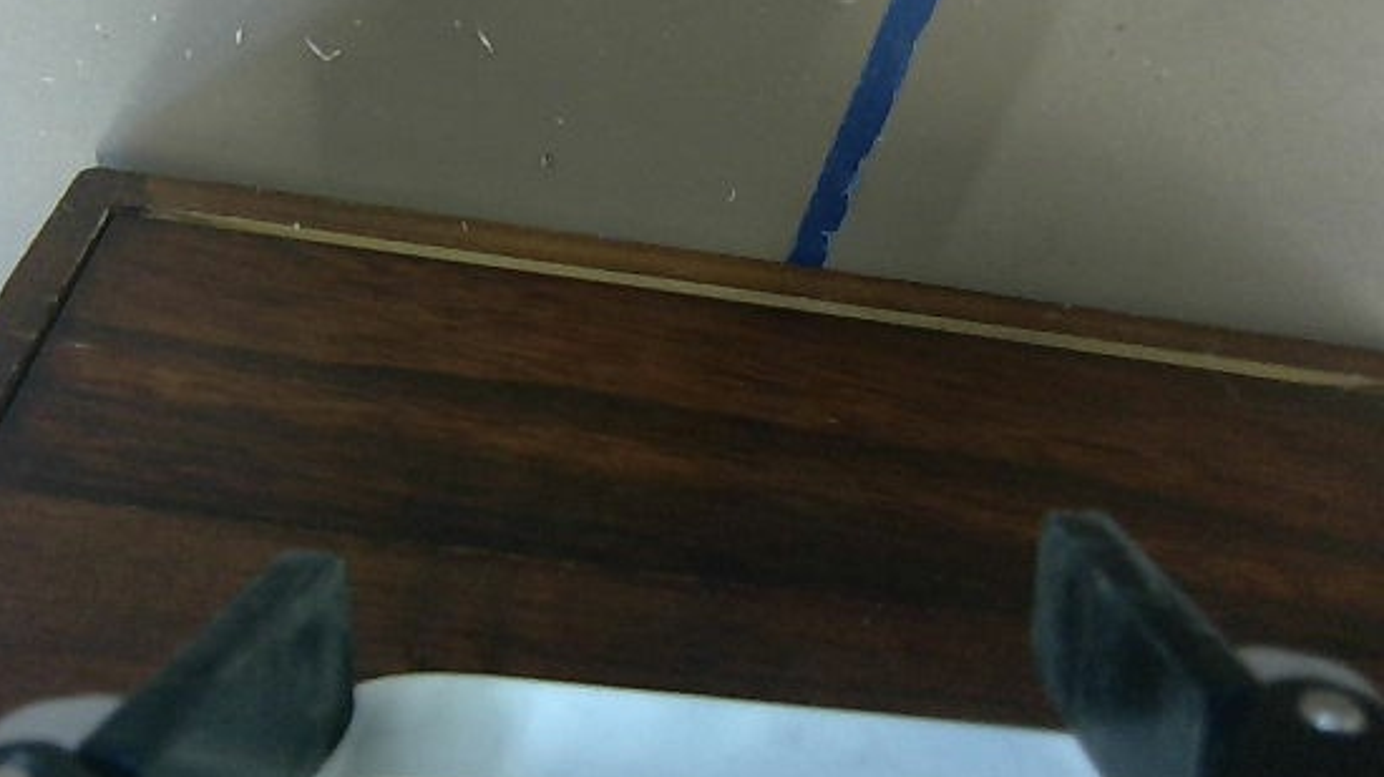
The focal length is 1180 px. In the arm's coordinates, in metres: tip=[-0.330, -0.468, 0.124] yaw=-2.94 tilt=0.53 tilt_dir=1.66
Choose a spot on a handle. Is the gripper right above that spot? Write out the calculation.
Handle: pixel (705, 770)
Spot straight below the gripper: (695, 18)
Gap right in the picture ≈ 0.003 m
Gap up in the picture ≈ -0.008 m
Picture right, in the arm's axes = (cos(yaw), sin(yaw)) = (cos(-2.94), sin(-2.94)) = (-0.980, -0.200)
Picture up, in the arm's axes = (-sin(yaw), cos(yaw)) = (0.200, -0.980)
Move = gap right * picture right + gap up * picture up = 0.003 * (-0.980, -0.200) + (-0.008) * (0.200, -0.980) = (-0.005, 0.007) m
Target = tip + move = (-0.330, -0.468) + (-0.005, 0.007) = (-0.335, -0.461) m
Length of the move = sqrt((-0.005)^2 + 0.007^2) = 0.009 m
Lined up (within 0.02 m)? 0.009 < 0.02, so yes
